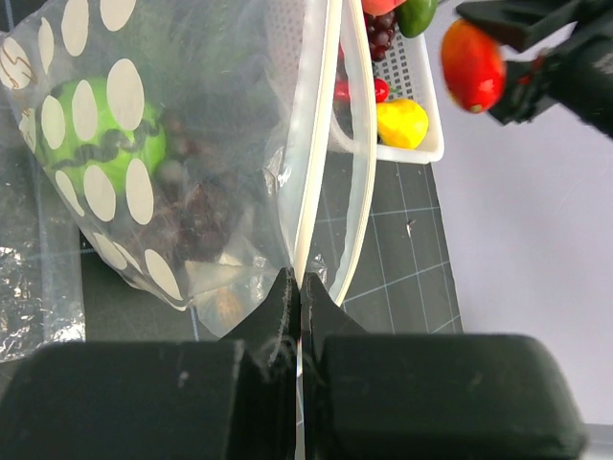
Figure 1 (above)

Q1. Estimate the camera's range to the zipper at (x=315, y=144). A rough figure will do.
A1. 12cm

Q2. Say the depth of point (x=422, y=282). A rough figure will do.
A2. 65cm

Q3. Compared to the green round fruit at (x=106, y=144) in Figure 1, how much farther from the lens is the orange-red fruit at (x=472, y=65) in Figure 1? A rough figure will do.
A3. 11cm

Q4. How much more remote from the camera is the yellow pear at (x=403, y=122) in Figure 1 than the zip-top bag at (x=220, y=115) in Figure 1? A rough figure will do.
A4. 36cm

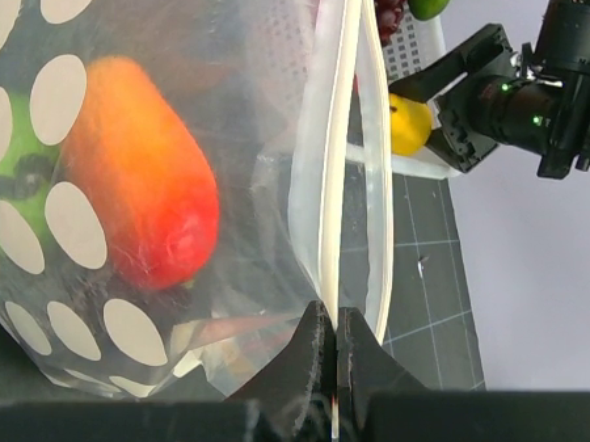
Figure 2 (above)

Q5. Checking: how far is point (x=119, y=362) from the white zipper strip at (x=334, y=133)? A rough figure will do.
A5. 16cm

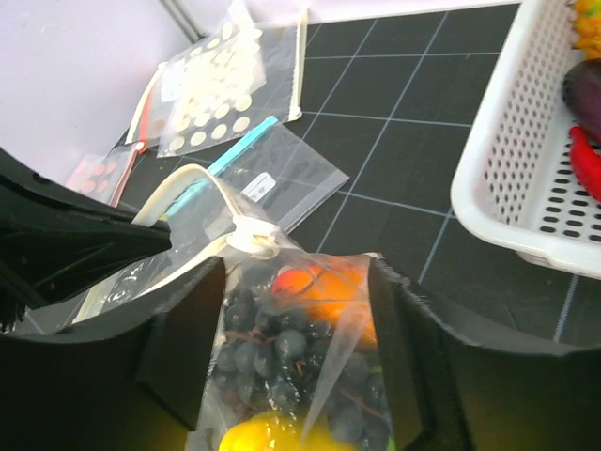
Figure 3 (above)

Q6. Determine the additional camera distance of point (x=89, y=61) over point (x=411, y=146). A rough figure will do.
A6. 30cm

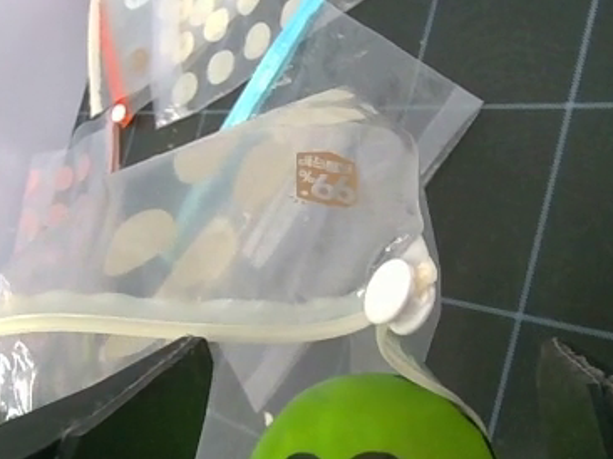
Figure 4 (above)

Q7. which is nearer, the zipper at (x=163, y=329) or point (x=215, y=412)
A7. the zipper at (x=163, y=329)

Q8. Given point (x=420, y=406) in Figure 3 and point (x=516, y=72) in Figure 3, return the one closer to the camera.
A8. point (x=420, y=406) in Figure 3

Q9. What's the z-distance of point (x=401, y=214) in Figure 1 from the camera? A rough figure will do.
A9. 64cm

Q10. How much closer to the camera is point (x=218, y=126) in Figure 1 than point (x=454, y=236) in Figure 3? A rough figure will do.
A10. 18cm

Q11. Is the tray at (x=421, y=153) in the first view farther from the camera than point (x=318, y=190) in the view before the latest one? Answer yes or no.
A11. yes

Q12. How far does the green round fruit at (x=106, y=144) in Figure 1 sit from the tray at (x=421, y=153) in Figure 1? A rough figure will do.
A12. 40cm

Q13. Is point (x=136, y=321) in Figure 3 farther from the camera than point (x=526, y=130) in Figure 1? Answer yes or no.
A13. no

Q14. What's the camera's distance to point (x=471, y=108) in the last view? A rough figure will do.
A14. 36cm

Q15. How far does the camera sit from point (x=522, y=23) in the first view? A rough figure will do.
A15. 29cm

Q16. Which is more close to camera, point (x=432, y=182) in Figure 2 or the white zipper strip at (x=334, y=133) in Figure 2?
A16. the white zipper strip at (x=334, y=133) in Figure 2

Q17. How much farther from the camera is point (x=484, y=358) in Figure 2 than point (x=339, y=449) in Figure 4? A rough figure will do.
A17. 59cm

